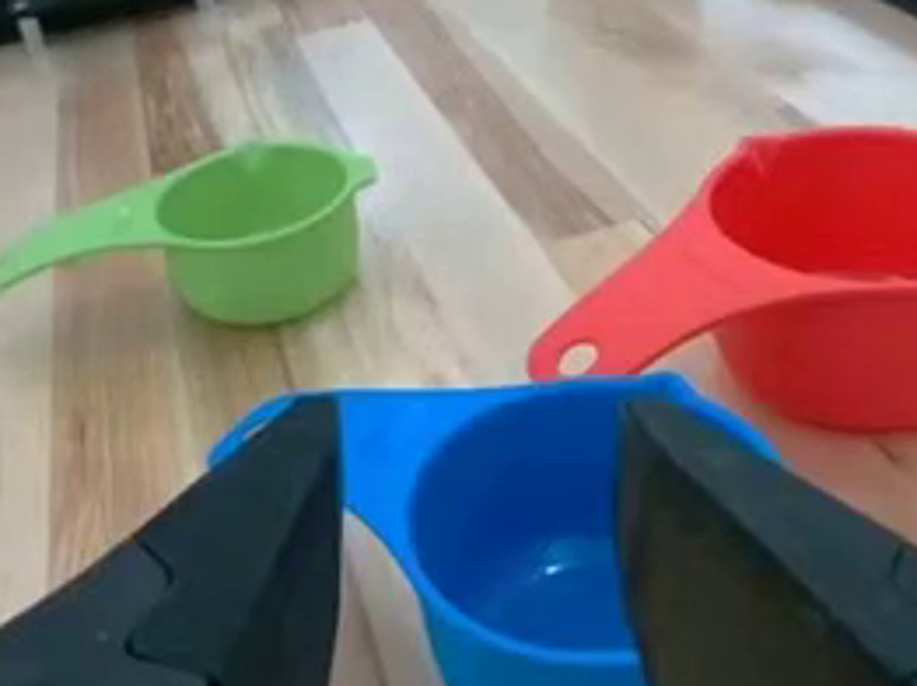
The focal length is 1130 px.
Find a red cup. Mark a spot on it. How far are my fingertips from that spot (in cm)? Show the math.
Where the fingertips would meet: pixel (486, 447), depth ≈ 10.9 cm
Red cup: pixel (845, 250), depth ≈ 32.3 cm
Ahead = object depth − fingertip depth = 32.3 − 10.9 = 21.4 cm
Right of the fingertips ≈ 12.4 cm
Down from the fingertips ≈ -2.0 cm
Total distance = √(ahead² + right² + down²) = √(21.4² + 12.4² + (-2.0)²) = 24.8 cm
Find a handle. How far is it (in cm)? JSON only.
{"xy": [117, 225], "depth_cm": 37.2}
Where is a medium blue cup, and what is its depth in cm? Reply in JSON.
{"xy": [481, 463], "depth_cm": 25.1}
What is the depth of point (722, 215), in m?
0.301
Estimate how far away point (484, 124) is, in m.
0.473
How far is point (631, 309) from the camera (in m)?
0.275
